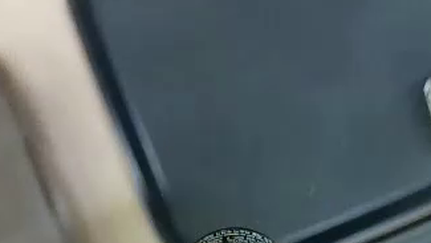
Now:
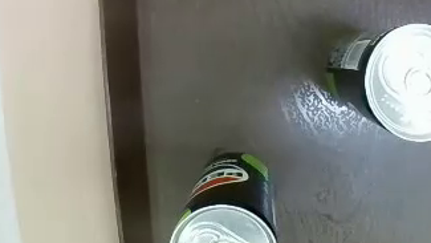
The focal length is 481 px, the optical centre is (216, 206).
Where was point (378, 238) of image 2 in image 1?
out of view
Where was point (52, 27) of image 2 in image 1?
out of view
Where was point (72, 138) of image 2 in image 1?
out of view
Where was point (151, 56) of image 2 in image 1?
out of view
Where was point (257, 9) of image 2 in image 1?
out of view
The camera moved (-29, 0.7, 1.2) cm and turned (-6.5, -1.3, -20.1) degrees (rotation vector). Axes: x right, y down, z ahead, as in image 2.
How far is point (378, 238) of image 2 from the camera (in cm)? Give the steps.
Match in image 1: out of view, so can't triangulate
Depth ≈ 34.2 cm
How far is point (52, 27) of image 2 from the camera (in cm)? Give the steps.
Match in image 1: out of view, so can't triangulate
Depth ≈ 31.1 cm
